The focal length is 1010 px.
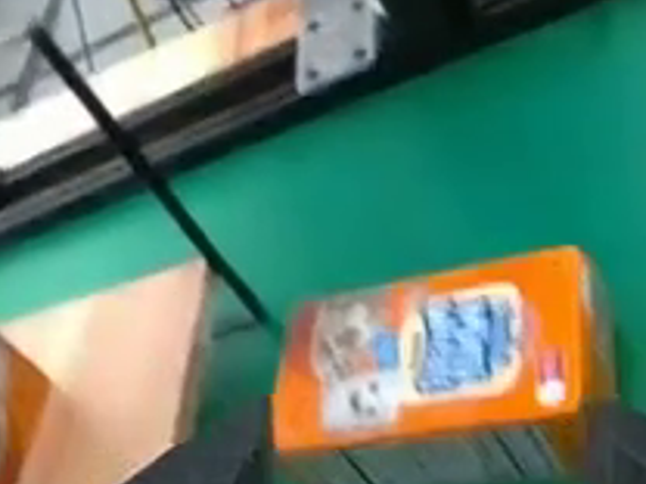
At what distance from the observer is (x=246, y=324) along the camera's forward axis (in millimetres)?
491

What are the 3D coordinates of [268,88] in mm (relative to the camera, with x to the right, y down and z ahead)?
(-33, -95, 626)

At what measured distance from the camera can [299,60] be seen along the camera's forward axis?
1.967ft

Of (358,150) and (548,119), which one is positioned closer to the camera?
(548,119)

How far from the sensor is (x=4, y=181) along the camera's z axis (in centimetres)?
68.9

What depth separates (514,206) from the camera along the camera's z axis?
0.46 meters

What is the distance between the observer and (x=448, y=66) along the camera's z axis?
0.56 m

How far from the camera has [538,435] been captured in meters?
0.33

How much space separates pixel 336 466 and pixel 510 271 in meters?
0.10

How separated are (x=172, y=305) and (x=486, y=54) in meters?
0.22

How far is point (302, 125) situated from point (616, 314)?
0.829ft

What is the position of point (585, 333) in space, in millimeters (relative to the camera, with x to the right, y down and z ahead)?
(88, 31, 335)

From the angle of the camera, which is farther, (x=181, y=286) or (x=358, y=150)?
(x=358, y=150)

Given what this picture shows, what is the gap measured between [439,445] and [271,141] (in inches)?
11.30

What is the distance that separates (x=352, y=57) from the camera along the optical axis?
0.57m

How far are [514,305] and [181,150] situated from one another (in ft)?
1.01

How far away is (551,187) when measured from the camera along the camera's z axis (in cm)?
45.5

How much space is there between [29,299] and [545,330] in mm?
359

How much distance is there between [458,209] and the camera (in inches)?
18.68

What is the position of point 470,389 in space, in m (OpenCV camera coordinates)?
(0.050, 0.050, 0.338)
